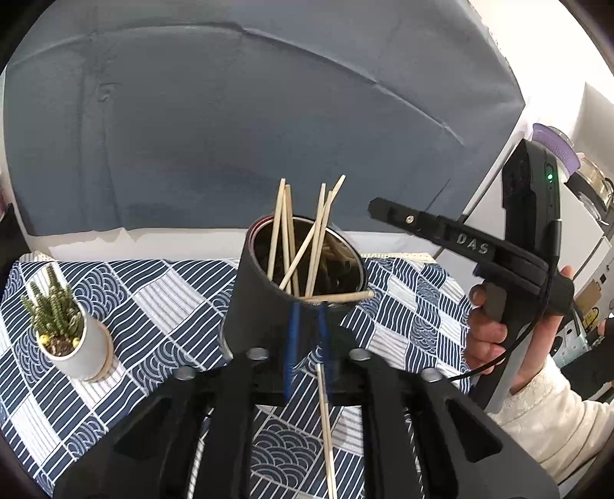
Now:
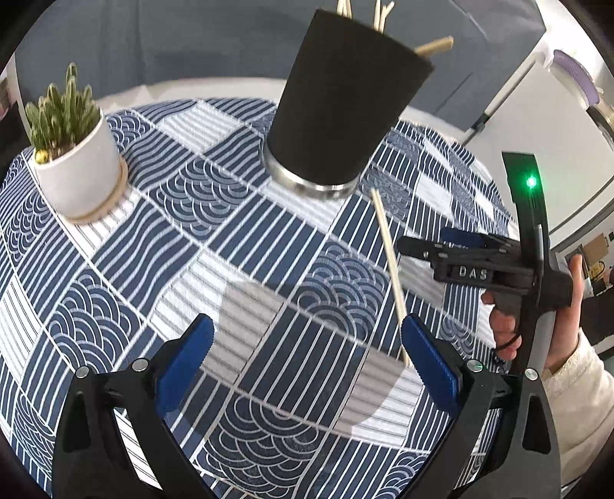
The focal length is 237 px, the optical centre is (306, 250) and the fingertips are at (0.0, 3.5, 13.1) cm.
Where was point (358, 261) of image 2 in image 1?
[295, 433]
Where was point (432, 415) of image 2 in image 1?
out of view
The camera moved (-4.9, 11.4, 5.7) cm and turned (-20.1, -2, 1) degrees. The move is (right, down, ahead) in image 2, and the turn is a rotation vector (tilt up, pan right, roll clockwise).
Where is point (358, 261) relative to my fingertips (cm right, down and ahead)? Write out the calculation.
Match in image 1: (295, 433)
Lens distortion: too large to triangulate
Depth ≈ 21.2 cm
Right of the camera = (x - centre x) · depth / focal length = (358 - 306) · 21.2 / 237 = 4.7 cm
Down from the camera = (y - centre y) · depth / focal length = (261 - 250) · 21.2 / 237 = 1.0 cm
From the fingertips = (right, down, depth) - fingertips = (4.7, 1.0, 21.2) - (0.0, 3.5, 13.1) = (4.7, -2.5, 8.1) cm
Between the fingers? no
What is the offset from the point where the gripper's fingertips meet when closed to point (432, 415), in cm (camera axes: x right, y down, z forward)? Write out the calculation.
Match in image 1: out of view, so can't triangulate
Depth ≈ 16.2 cm
Right of the camera ≈ 12.2 cm
Down from the camera ≈ 16.0 cm
From the fingertips = (right, down, depth) - fingertips = (12.2, 16.0, 16.2) - (0.0, 3.5, 13.1) = (12.2, 12.5, 3.1) cm
Between the fingers? no
